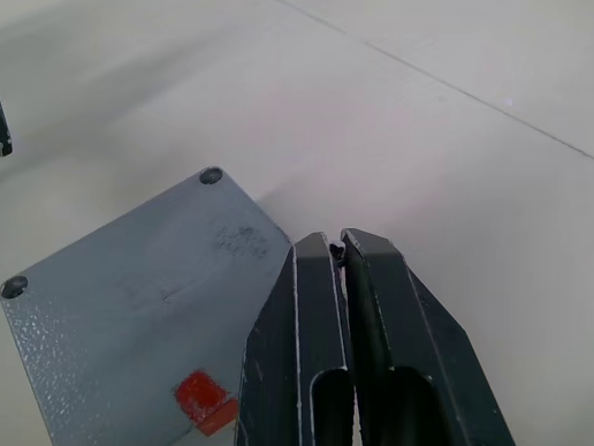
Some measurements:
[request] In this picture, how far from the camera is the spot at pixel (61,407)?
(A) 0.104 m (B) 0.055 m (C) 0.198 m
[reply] A
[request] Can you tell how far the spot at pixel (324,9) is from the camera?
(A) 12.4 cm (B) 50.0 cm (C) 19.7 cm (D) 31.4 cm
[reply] D
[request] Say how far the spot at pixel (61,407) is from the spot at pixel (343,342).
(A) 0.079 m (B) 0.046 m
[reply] A
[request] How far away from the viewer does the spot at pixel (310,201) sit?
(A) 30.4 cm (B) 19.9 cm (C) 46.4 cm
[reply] B
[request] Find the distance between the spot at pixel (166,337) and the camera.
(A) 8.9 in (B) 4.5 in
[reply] B
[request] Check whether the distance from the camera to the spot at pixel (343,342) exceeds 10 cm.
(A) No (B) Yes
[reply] A
